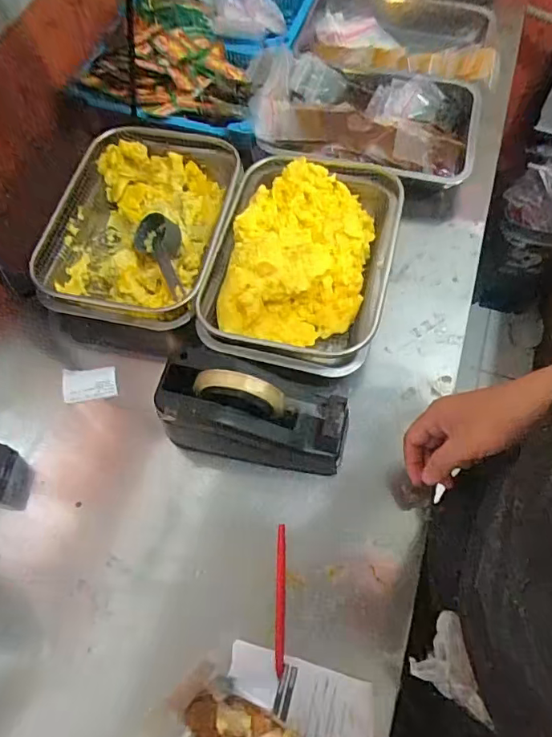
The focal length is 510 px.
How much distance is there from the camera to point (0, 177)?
81.6cm

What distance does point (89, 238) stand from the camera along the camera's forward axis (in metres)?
0.688

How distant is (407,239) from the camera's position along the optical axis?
0.680m

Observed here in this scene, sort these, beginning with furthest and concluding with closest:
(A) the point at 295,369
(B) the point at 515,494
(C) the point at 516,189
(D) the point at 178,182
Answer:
(C) the point at 516,189 > (D) the point at 178,182 > (A) the point at 295,369 > (B) the point at 515,494

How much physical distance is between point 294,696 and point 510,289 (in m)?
1.238

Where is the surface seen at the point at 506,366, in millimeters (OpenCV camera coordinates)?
(672, -6, 1488)

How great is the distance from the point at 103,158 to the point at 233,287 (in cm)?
28.9

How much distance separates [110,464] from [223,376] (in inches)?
28.75

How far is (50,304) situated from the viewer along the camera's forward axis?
2.000ft

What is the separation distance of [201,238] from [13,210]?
390 millimetres

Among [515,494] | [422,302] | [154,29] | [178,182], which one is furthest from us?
[154,29]

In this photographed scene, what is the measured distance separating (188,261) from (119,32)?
0.420 metres

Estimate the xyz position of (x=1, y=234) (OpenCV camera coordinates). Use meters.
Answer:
(-0.468, -0.229, 0.871)

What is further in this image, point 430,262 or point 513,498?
point 430,262

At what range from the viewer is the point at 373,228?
0.668 metres

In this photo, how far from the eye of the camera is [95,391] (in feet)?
1.981

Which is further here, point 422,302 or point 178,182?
point 178,182

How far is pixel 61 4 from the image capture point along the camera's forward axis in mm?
720

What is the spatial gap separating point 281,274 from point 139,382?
552 mm

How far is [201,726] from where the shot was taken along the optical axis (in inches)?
17.12

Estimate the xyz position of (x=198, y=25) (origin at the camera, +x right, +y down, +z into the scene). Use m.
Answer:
(-0.124, -0.548, 0.816)

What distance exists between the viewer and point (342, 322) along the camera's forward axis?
2.035ft

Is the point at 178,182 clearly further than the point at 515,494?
Yes
